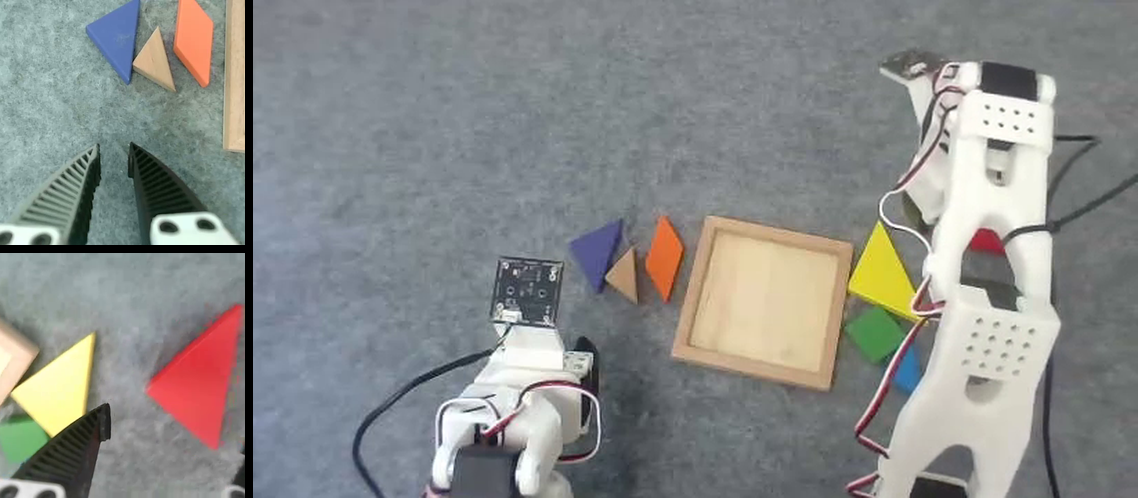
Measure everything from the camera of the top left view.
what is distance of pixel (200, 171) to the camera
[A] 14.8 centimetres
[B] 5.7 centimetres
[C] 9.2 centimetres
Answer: A
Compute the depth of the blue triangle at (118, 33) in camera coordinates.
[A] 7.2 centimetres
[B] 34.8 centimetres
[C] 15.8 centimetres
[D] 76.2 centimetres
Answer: C
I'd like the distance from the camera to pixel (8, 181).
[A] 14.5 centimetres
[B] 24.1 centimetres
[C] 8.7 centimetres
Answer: A
